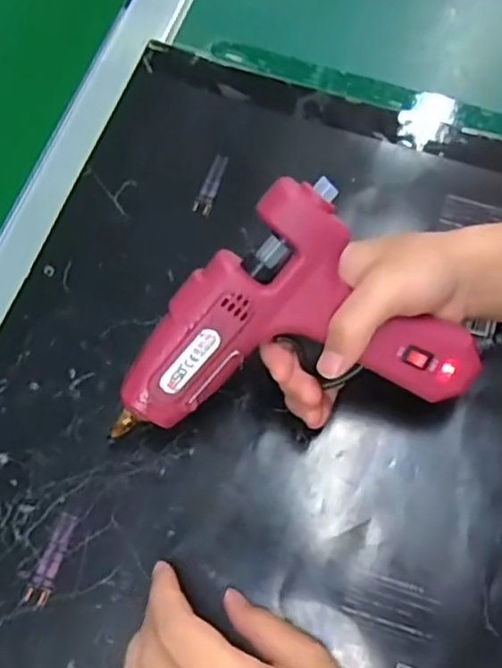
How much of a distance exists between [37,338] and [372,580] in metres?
0.244

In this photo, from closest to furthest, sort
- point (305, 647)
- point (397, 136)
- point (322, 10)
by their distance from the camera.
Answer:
point (305, 647), point (397, 136), point (322, 10)

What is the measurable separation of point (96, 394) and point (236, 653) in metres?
0.173

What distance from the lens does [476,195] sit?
446mm

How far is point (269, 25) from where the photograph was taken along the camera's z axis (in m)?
0.502

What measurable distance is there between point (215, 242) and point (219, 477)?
0.156 m

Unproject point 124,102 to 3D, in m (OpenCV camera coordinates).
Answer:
(-0.088, -0.162, 0.465)

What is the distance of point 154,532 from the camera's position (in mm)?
369

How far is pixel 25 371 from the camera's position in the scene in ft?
1.329

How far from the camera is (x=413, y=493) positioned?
1.222 feet

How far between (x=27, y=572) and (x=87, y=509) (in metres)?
0.043

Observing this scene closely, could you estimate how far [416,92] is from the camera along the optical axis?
1.571 ft

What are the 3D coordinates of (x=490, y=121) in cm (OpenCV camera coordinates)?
(17.6, -15.5, 46.9)

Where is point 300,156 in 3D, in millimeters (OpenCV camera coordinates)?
(35, -126, 462)

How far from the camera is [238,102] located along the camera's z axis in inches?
18.78

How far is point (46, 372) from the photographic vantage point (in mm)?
405

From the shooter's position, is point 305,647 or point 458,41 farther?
point 458,41

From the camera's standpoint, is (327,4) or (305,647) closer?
(305,647)

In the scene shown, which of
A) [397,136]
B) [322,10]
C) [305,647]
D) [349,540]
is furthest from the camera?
[322,10]

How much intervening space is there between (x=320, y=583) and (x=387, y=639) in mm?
45

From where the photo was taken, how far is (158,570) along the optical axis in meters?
0.326

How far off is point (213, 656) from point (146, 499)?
108mm

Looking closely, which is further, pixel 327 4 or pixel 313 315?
pixel 327 4
